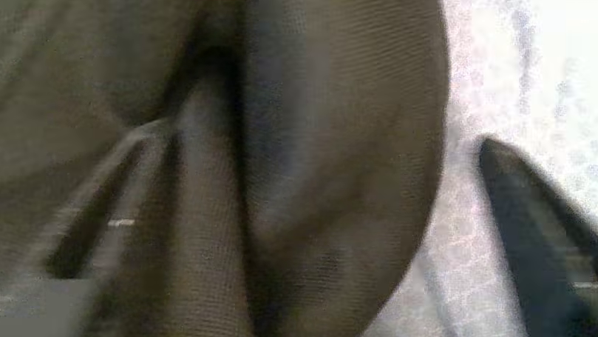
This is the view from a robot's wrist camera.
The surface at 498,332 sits 15.0 cm from the camera.
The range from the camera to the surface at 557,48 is 17.0 cm.
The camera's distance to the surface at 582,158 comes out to 16.3 cm.
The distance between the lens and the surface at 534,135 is 16.3 cm.
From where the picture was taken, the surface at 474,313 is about 15.1 cm away.
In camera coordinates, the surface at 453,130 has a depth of 16.1 cm.
